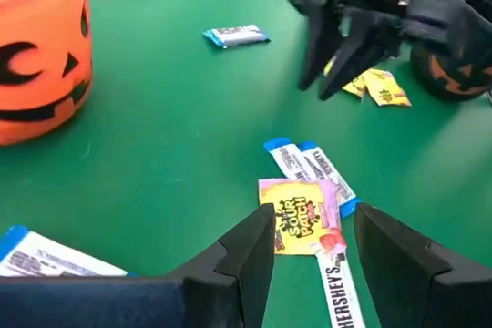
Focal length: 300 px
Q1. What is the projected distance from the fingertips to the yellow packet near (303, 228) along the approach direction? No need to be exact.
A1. 0.15 m.

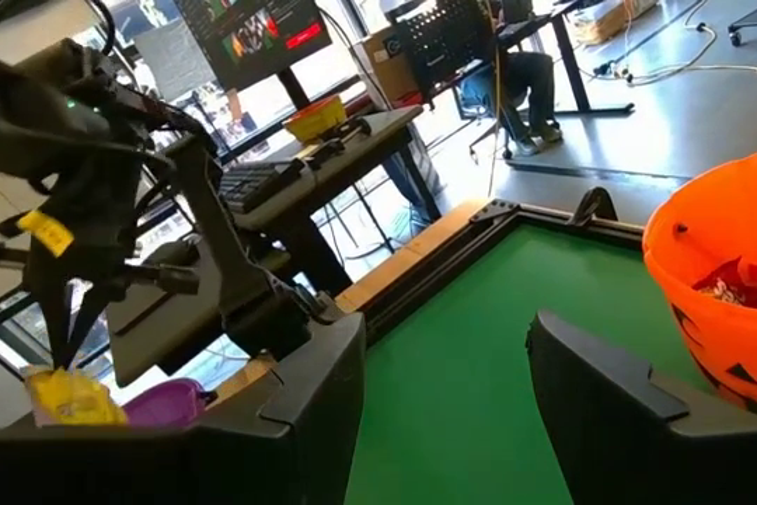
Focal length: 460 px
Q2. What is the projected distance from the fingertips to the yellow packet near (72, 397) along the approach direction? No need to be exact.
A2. 0.22 m.

